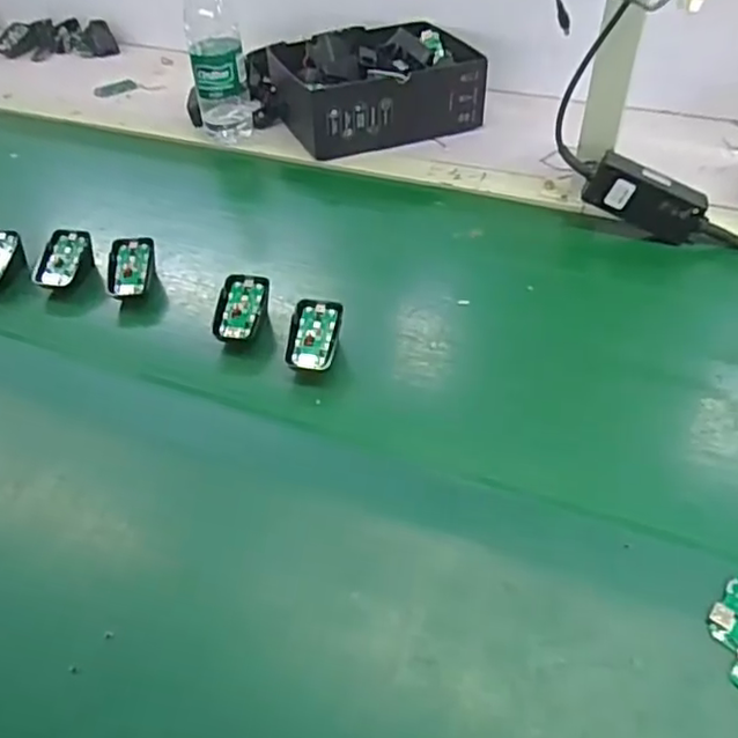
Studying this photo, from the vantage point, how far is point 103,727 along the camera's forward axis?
418 mm

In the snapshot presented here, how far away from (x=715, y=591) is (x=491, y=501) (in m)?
0.154

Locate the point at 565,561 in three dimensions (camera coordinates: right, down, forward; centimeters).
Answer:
(13.3, 13.1, 48.1)

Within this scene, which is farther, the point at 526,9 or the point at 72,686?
the point at 526,9

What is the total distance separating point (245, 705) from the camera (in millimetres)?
421

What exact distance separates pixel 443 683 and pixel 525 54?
869 millimetres

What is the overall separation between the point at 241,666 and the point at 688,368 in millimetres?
473

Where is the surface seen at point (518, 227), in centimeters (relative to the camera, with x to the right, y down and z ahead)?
(17.0, -16.1, 79.7)

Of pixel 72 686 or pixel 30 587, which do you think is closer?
pixel 72 686

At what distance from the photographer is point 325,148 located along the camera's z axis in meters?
0.873

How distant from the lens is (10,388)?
0.625 m

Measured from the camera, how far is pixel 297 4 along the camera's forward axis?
43.04 inches

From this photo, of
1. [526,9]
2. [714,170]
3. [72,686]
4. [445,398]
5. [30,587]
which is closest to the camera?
[72,686]

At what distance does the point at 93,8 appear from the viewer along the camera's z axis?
1.287 meters

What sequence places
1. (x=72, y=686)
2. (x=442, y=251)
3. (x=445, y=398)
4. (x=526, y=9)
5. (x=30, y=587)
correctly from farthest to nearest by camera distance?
1. (x=526, y=9)
2. (x=442, y=251)
3. (x=445, y=398)
4. (x=30, y=587)
5. (x=72, y=686)

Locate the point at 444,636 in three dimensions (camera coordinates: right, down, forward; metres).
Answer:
(0.048, 0.169, 0.446)

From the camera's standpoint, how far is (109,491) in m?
0.533

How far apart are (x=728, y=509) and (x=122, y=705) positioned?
16.78 inches

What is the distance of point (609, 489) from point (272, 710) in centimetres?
28.3

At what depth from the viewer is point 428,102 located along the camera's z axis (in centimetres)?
88.6

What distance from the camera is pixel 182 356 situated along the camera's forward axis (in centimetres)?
65.4

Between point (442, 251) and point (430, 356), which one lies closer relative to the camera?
point (430, 356)

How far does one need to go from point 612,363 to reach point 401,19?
2.250 ft
